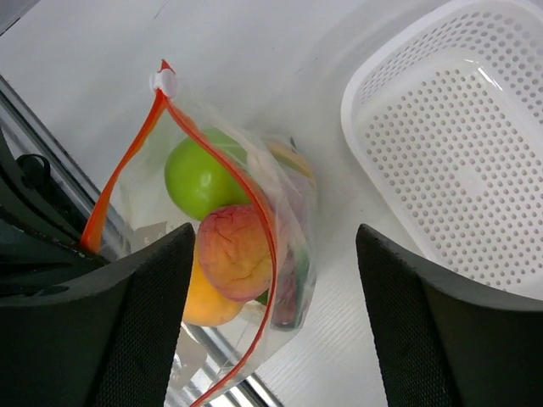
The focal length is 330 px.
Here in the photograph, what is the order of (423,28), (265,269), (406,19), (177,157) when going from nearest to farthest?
(265,269), (177,157), (423,28), (406,19)

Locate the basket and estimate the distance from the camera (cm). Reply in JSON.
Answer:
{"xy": [458, 144], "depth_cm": 40.7}

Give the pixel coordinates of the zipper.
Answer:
(127, 161)

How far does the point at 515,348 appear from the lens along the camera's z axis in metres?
0.061

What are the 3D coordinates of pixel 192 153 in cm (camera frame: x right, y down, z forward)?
(-6.5, -4.1, 25.8)

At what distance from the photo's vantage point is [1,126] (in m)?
0.436

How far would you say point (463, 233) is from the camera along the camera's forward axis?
1.322ft

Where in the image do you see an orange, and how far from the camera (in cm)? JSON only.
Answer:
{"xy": [204, 303], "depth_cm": 25.7}

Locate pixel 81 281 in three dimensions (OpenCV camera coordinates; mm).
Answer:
(-55, 22, 93)

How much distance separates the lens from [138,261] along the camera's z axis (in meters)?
0.111

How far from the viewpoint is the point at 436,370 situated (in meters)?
0.092

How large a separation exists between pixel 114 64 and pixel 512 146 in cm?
52.1

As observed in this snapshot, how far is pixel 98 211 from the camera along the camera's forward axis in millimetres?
207

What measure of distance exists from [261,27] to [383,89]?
17.7cm

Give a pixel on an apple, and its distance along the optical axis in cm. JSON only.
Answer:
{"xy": [197, 180], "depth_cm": 25.3}

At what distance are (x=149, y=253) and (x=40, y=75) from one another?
463mm

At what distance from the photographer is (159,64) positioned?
1.427ft

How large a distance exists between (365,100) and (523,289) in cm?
29.8

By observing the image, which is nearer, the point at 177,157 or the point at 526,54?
the point at 177,157

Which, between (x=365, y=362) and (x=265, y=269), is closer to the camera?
(x=265, y=269)

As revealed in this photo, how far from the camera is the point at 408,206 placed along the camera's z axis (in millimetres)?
407
